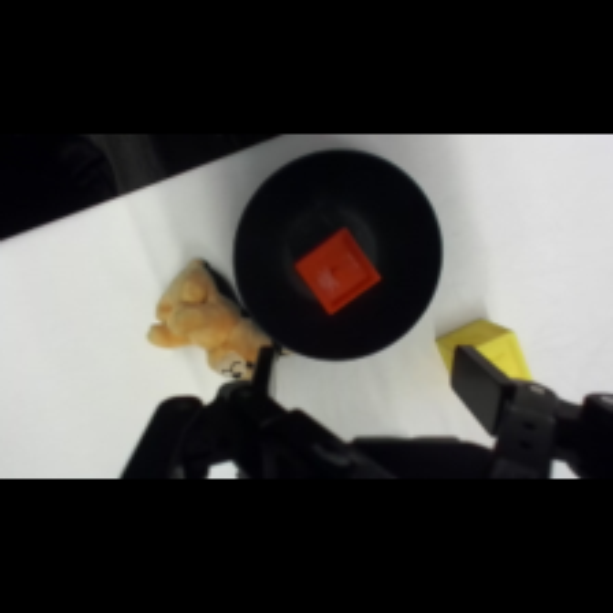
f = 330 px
Input: the red cube, width
Spell it out.
Output: six centimetres
Input: I want to know how far the black bowl is from the camera. Spell it out.
Output: thirty-two centimetres
Input: How far does the red cube lie from the point of view of this shot? Spell it out.
Output: thirty-three centimetres
Input: Please estimate how far the black bowl at (275, 225) lies from the red cube at (340, 269). Spell it out.
Output: eight centimetres
